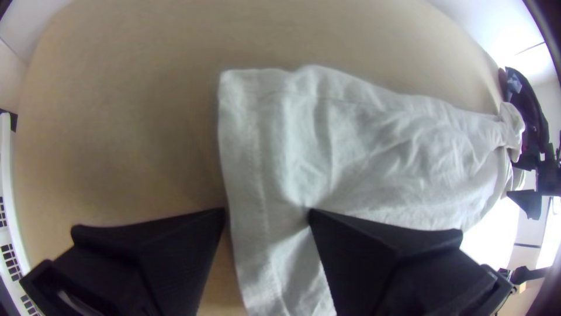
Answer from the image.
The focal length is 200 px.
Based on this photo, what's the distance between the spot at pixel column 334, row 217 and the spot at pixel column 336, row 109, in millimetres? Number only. 69
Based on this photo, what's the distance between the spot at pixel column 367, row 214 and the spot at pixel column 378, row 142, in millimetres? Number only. 51
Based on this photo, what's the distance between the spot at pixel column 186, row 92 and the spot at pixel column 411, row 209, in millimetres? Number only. 184
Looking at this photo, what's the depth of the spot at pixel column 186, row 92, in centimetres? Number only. 11.5
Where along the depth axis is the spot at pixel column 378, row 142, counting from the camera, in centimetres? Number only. 12.6
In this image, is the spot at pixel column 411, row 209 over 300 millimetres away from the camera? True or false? False.
